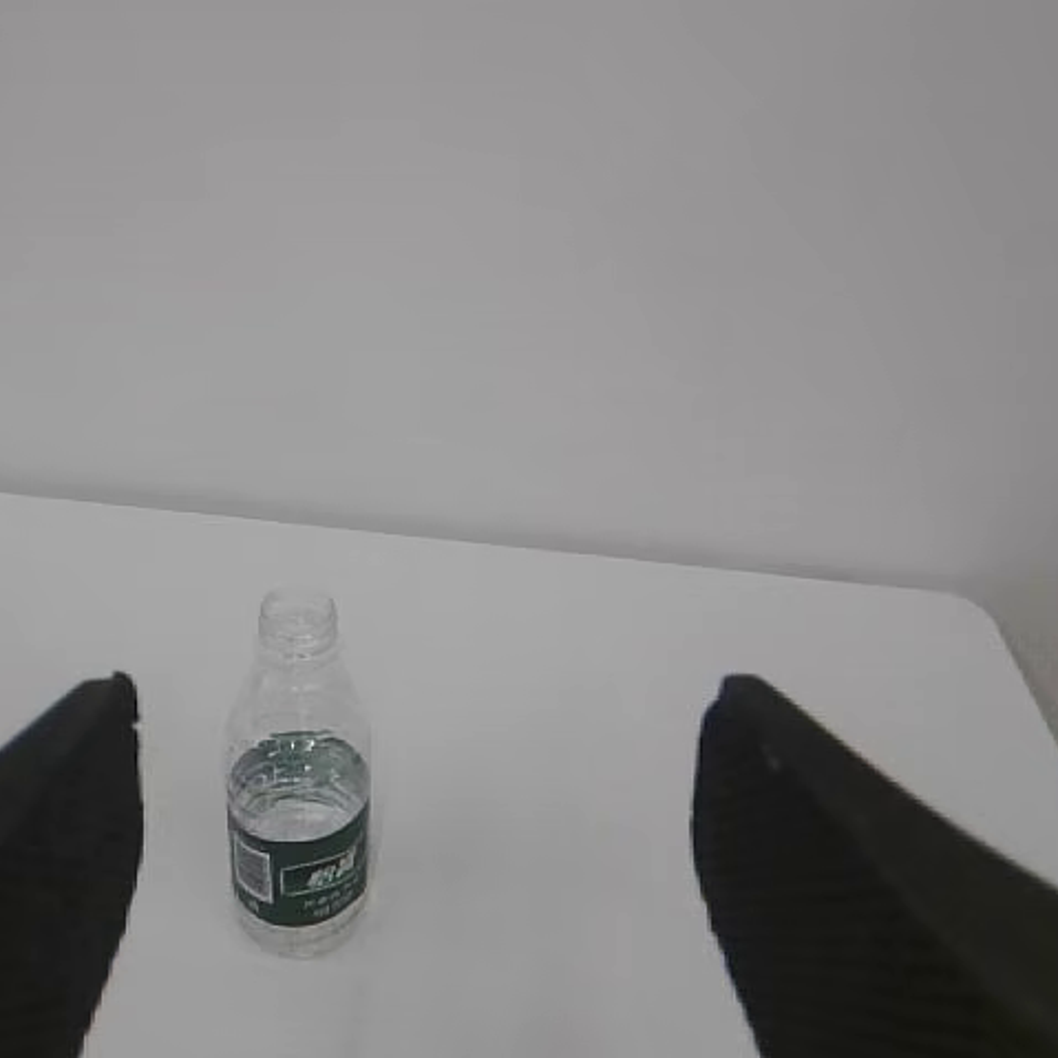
The bottle seen at 299,732 measures 5.6 cm across.
Measured from the camera, the bottle seen at 299,732 is 41.8 cm away.
